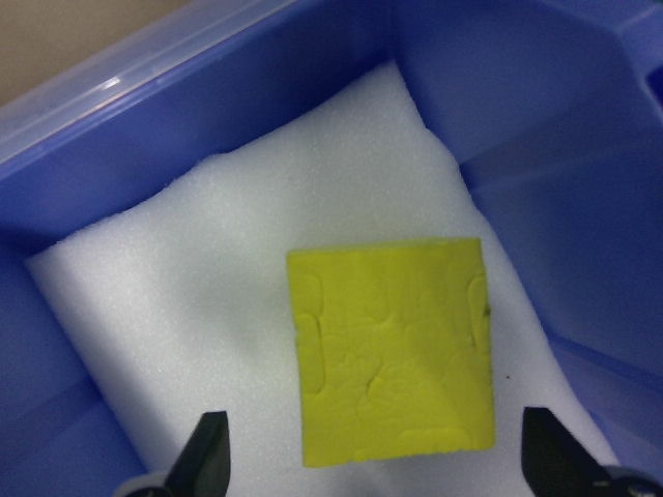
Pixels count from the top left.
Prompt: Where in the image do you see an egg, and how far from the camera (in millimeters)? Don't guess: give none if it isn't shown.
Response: none

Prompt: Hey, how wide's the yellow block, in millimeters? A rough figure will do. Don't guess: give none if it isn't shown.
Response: 56 millimeters.

